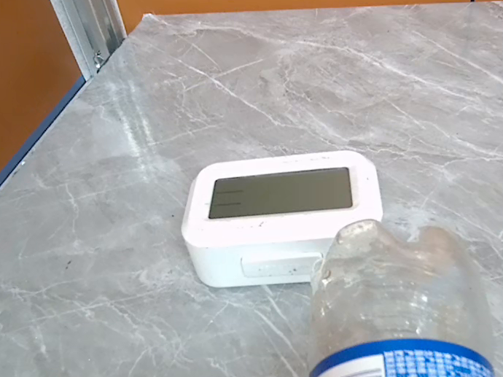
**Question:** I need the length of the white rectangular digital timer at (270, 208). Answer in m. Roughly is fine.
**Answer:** 0.09 meters.

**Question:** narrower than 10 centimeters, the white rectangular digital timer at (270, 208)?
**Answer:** Yes.

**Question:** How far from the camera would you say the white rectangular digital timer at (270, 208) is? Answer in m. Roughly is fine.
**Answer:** 0.22 meters.

